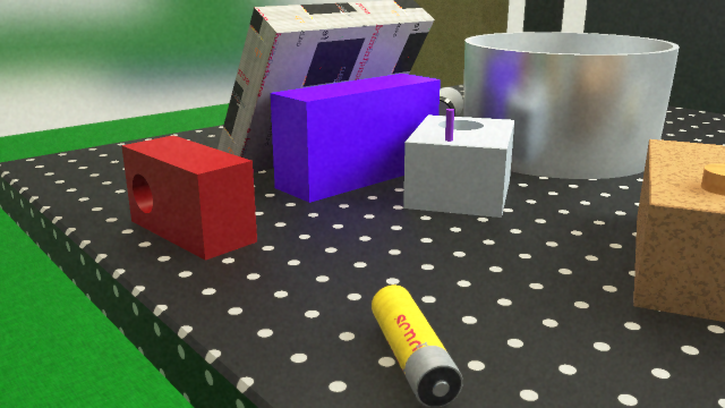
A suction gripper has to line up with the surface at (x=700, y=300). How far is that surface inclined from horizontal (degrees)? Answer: 90
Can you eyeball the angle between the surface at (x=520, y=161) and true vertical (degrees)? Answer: 4
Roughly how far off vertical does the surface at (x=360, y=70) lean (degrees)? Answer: 30
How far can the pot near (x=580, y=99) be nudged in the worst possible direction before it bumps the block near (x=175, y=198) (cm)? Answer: 17
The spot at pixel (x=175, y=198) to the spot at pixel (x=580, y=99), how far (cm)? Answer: 23
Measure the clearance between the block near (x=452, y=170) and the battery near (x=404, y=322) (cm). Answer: 11
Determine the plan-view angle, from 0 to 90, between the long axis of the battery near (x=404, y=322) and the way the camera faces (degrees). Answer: 14
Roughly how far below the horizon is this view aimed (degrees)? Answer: 20
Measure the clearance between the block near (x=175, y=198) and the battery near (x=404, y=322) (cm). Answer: 9
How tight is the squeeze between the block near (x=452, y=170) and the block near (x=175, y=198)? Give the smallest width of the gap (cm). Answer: 8
